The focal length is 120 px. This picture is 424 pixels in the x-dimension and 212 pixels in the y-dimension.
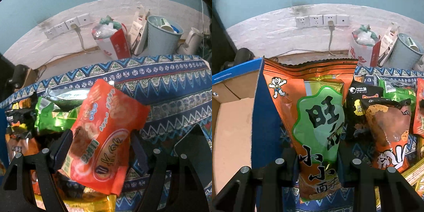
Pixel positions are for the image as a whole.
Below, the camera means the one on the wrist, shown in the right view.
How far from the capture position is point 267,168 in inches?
2.60

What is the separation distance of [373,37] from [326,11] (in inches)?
13.06

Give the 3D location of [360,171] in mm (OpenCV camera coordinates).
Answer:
(28, 42, 64)

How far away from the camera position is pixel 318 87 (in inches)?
3.28

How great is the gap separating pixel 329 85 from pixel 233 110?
299mm

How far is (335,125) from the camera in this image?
0.274 ft

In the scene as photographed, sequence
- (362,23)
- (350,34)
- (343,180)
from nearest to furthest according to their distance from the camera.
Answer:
1. (343,180)
2. (362,23)
3. (350,34)

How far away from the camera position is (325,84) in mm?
86

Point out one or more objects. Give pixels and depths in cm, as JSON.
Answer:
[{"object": "orange bag", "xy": [316, 125], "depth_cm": 8.0}, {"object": "cardboard box", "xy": [227, 125], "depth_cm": 24.3}, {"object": "tall snack bag", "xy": [316, 113], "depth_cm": 8.0}]

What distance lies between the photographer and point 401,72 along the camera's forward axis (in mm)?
276

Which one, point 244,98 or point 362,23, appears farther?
point 362,23

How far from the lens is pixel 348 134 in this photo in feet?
0.71

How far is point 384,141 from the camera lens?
0.482 feet

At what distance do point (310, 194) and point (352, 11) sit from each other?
843mm

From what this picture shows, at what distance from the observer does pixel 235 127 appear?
9.46 inches

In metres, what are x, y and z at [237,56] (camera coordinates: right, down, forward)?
(-0.565, -0.354, 0.639)

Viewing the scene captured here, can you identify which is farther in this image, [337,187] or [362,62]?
[362,62]
